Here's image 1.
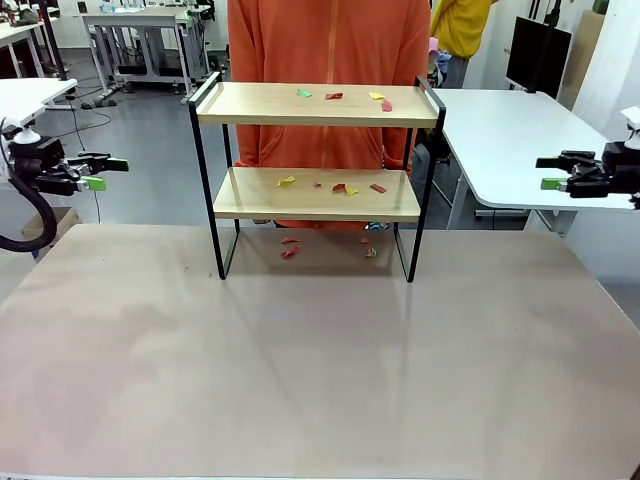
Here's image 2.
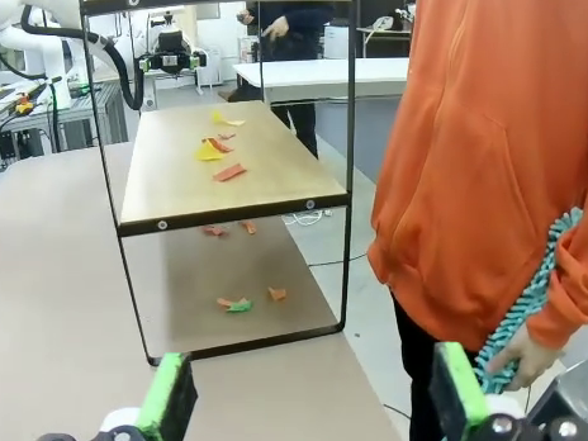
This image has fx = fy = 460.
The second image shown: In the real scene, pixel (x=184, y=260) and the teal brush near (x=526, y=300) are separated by 45cm, point to point.
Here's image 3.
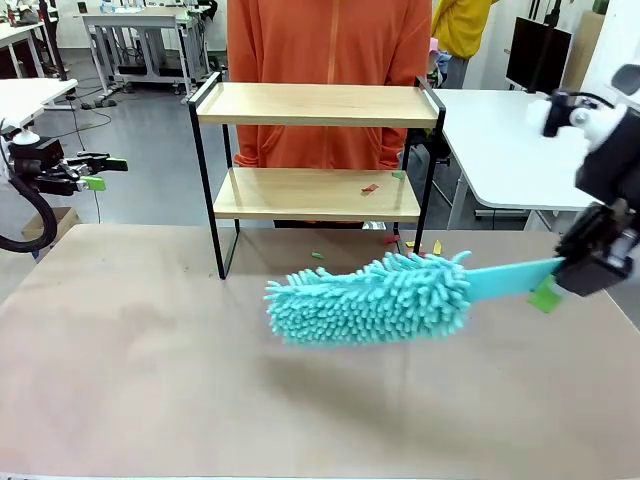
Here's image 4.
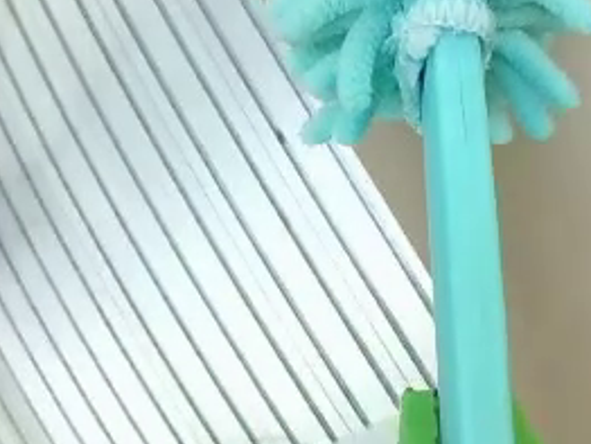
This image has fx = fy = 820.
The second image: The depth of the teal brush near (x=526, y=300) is 53cm.
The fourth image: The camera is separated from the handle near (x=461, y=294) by 13cm.
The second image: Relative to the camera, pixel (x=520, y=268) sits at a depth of 53cm.
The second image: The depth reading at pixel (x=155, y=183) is 44cm.
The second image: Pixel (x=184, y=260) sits 62cm from the camera.
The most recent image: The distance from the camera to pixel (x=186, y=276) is 67cm.
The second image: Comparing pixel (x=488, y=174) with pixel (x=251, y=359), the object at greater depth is pixel (x=488, y=174).
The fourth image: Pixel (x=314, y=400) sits 63cm from the camera.
